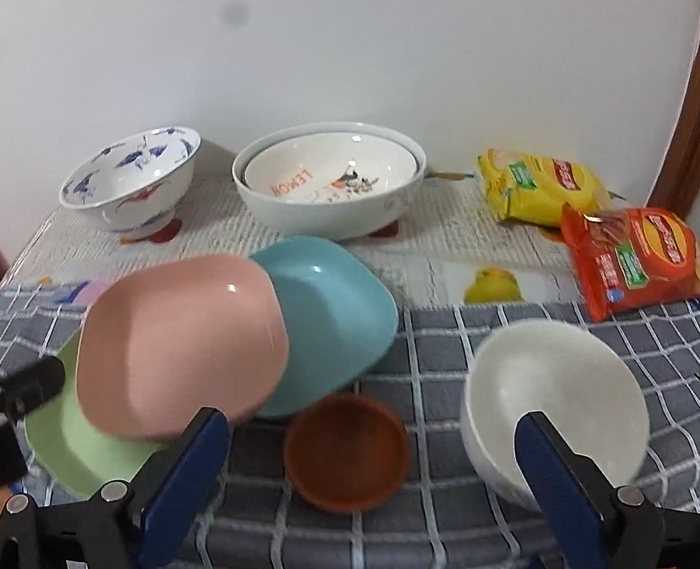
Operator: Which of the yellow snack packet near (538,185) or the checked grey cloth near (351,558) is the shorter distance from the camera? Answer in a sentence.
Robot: For the yellow snack packet near (538,185) versus the checked grey cloth near (351,558), closer to the camera is the checked grey cloth.
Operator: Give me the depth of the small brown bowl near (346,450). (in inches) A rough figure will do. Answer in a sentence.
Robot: The distance from the camera to the small brown bowl near (346,450) is 9 inches.
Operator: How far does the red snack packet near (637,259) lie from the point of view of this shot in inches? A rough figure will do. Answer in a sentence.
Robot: The z-distance from the camera to the red snack packet near (637,259) is 11 inches.
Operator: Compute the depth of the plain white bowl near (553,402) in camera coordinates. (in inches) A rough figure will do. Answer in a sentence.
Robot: The z-distance from the camera to the plain white bowl near (553,402) is 9 inches.
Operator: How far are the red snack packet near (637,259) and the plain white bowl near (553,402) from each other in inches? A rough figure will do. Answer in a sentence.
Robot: The red snack packet near (637,259) and the plain white bowl near (553,402) sit about 7 inches from each other.
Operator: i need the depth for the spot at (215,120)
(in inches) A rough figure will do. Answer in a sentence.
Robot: The depth of the spot at (215,120) is 18 inches.
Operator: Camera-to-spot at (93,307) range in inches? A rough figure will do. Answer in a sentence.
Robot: Seen from the camera, the spot at (93,307) lies at a depth of 9 inches.
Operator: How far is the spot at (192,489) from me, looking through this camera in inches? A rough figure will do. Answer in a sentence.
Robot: The spot at (192,489) is at a depth of 3 inches.
